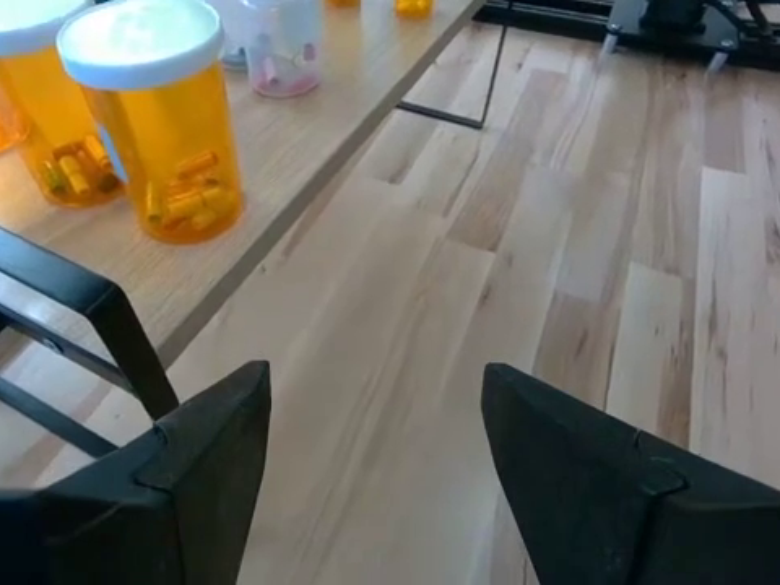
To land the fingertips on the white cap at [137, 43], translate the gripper 6 centimeters to the left, 7 centimeters up and 6 centimeters forward.
